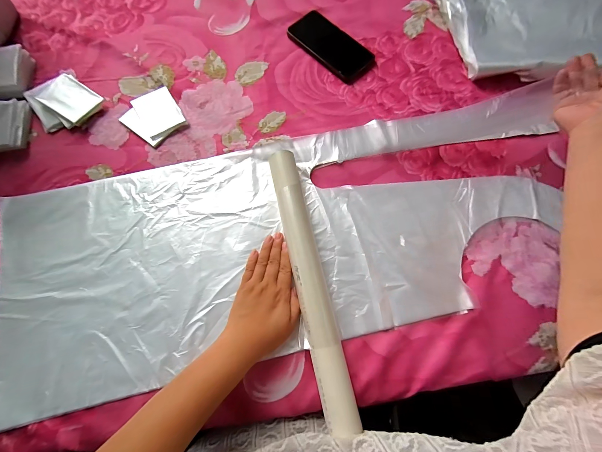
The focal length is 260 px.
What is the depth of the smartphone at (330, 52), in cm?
47.5
